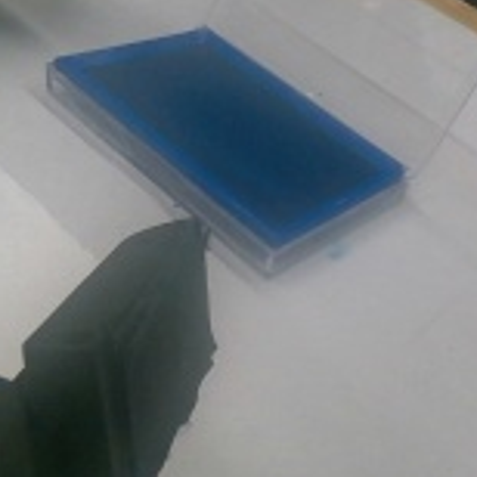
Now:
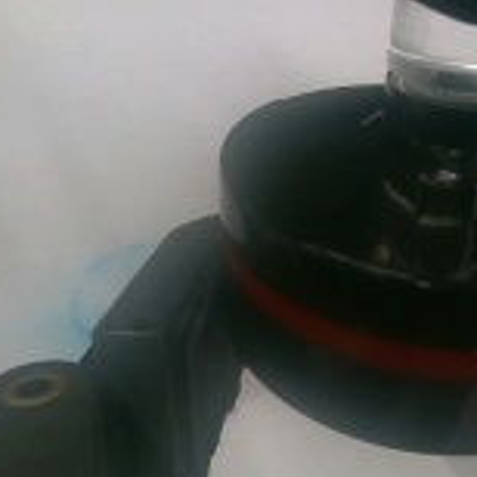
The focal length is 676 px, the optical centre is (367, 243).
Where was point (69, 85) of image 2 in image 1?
out of view
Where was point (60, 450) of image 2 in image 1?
on the gripper
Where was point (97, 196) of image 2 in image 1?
out of view
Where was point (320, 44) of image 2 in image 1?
out of view
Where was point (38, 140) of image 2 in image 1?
out of view
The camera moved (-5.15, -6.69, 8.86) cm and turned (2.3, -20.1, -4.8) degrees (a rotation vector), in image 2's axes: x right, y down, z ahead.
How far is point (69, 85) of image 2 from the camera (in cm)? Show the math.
Same point in image 1: out of view, so can't triangulate
Estimated depth ≈ 28.2 cm
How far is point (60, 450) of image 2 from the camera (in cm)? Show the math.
Same point in image 1: it moves with the camera, so can't triangulate
Estimated depth ≈ 5.8 cm
